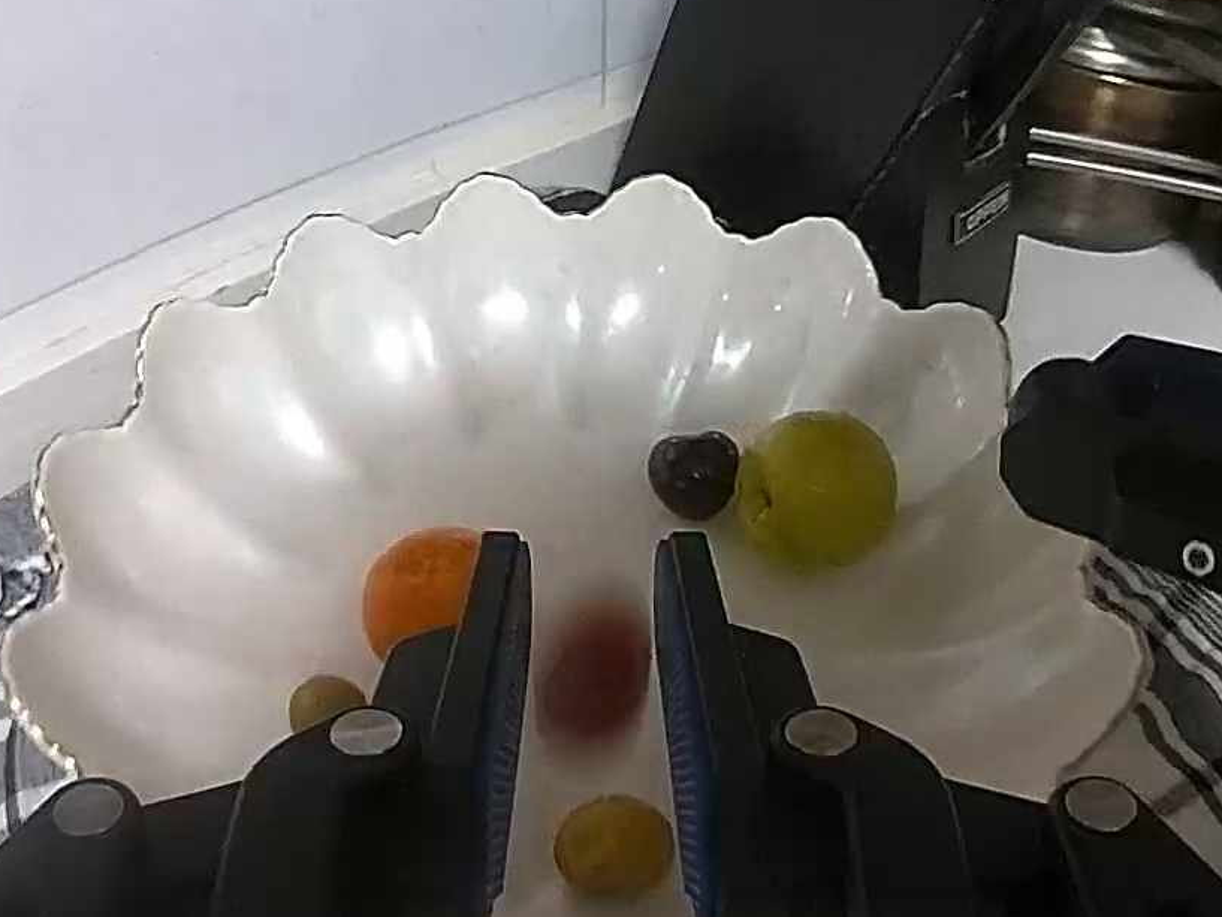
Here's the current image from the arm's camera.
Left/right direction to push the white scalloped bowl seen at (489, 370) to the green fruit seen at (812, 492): right.
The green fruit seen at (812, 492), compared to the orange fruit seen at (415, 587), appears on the right side in the image.
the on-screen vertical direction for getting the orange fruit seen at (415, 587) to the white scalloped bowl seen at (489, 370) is up
